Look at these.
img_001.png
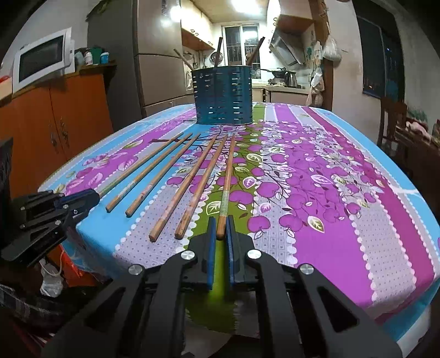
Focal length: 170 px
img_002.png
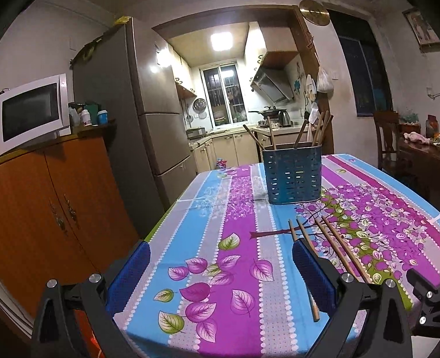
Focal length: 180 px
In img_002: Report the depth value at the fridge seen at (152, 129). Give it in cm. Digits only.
90.9

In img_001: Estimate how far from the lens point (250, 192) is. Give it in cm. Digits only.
16.8

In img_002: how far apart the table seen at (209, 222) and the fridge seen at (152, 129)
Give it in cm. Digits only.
70.4

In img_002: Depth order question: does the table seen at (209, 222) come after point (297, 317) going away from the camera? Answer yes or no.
Yes

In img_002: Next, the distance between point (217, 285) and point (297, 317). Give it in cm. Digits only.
13.2

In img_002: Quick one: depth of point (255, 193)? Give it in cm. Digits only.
53.4

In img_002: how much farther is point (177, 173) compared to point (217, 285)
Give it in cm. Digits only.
90.5

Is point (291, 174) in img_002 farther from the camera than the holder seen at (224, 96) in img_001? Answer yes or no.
Yes

